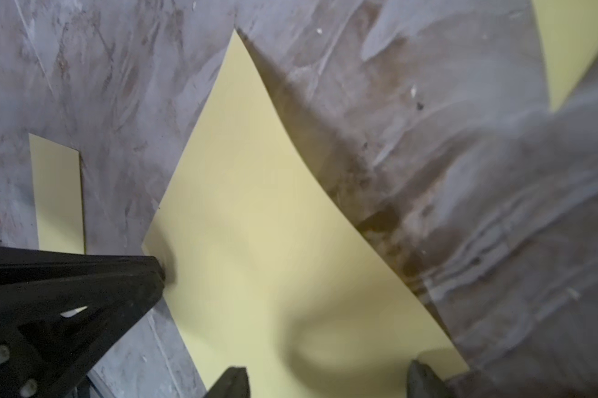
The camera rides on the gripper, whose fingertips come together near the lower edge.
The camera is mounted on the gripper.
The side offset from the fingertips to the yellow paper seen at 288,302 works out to 1.8 centimeters to the left.
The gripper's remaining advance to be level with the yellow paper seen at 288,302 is 3.2 centimeters.
